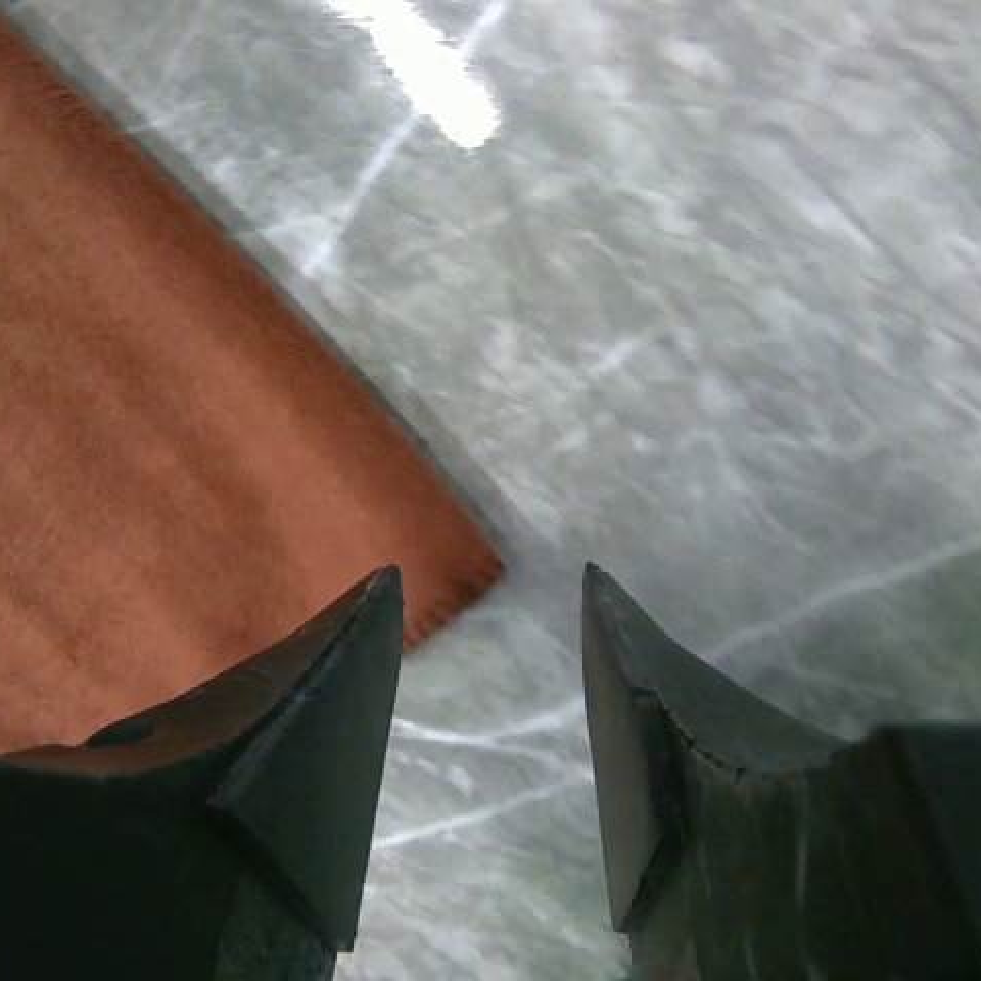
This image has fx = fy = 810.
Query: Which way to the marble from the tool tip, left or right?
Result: Right.
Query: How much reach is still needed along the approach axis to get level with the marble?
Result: 5.8cm.
